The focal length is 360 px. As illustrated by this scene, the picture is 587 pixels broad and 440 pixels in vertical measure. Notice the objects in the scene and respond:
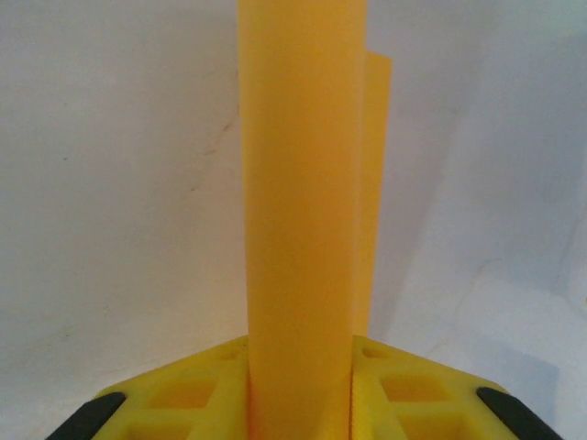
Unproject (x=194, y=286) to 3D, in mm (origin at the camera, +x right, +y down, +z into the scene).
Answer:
(-32, 21, 115)

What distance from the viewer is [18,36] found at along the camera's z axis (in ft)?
0.27

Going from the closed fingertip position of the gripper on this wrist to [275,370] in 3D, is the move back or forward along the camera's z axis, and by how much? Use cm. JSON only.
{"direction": "back", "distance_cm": 2.7}

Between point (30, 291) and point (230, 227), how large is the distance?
56mm

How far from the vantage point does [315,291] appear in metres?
0.06

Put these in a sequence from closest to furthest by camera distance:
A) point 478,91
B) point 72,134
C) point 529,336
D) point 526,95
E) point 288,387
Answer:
point 288,387 < point 72,134 < point 478,91 < point 526,95 < point 529,336

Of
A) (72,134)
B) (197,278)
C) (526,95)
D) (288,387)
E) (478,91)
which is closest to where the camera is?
(288,387)

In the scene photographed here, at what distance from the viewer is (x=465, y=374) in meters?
0.07

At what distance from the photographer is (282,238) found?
0.06 metres

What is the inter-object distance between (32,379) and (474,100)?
0.680 feet

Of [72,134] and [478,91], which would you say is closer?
[72,134]

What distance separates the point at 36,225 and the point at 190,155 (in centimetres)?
4.4

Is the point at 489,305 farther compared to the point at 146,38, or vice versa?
the point at 489,305

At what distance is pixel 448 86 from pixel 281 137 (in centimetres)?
13.9

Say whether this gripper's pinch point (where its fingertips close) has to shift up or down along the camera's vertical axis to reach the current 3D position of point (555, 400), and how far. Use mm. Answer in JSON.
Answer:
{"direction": "down", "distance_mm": 116}

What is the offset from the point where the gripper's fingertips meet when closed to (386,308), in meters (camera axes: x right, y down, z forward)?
(0.041, 0.006, 0.073)

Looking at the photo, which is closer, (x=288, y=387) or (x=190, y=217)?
(x=288, y=387)

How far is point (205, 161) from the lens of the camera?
0.364 feet

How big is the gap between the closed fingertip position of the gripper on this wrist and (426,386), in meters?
0.03

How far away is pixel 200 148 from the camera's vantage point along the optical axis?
0.11 meters

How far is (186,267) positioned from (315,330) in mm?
60

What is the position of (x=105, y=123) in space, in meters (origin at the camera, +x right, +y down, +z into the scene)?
(-0.050, -0.026, 0.095)

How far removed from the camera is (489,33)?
178mm

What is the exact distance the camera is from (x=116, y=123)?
0.10m

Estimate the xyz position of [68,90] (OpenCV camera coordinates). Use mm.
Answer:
(-57, -32, 89)

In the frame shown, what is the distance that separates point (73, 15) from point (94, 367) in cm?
9.4

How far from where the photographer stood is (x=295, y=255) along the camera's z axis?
2.48 inches
